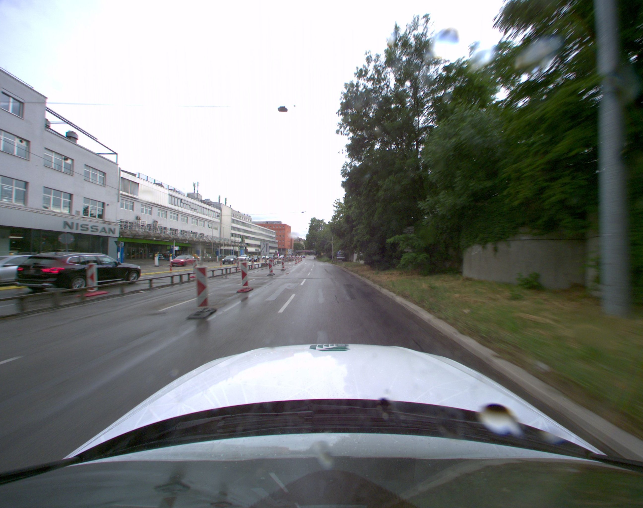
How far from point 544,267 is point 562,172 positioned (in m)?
2.99

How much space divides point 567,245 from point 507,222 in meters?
1.60

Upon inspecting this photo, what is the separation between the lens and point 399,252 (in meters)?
17.1

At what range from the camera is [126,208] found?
49.4 metres

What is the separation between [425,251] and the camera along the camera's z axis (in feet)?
39.0

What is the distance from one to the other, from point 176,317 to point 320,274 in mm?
12657

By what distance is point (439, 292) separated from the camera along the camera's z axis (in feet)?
24.2

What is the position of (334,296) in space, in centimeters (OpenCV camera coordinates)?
(31, 159, 881)

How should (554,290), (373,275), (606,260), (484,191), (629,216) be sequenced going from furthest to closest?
(373,275)
(484,191)
(554,290)
(629,216)
(606,260)

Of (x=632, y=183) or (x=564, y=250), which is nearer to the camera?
(x=632, y=183)

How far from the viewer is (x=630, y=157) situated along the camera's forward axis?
16.4 feet

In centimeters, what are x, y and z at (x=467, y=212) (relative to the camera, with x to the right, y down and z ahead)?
(586, -164, 994)

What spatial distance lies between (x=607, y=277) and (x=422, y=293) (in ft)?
12.6

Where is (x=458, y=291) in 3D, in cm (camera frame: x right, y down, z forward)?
(395, 114, 719)

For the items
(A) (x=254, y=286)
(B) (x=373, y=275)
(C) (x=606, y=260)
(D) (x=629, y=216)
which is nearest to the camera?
(C) (x=606, y=260)

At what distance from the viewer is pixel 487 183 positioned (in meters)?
8.18

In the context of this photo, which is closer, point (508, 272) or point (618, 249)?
point (618, 249)

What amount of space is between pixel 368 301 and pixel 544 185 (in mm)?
5484

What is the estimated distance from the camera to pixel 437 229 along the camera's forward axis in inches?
447

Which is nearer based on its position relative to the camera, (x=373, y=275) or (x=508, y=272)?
(x=508, y=272)

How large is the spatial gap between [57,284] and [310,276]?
1205 cm

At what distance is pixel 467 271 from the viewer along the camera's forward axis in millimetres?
9784

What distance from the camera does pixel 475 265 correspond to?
9.22 metres
